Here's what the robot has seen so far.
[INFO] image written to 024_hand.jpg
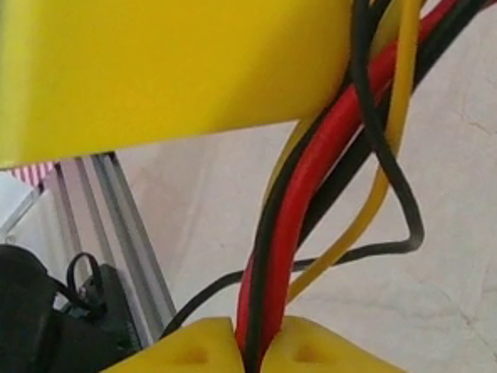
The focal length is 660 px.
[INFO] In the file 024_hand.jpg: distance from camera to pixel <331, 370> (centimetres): 7.8
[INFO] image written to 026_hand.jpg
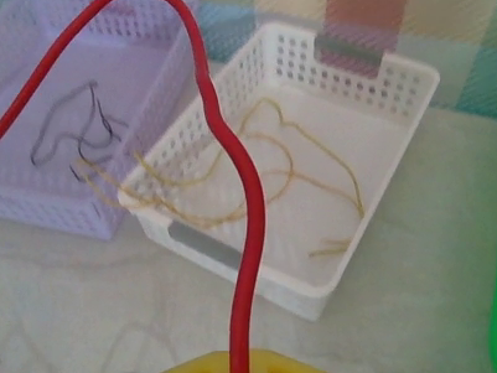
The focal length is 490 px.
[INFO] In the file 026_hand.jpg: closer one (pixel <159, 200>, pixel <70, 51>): pixel <159, 200>
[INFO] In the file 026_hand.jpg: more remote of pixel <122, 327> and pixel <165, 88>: pixel <165, 88>
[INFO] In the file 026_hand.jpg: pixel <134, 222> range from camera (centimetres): 51.1
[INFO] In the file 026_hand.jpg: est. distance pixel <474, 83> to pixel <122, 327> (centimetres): 48.0
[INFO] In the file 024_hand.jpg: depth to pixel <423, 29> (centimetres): 7.5
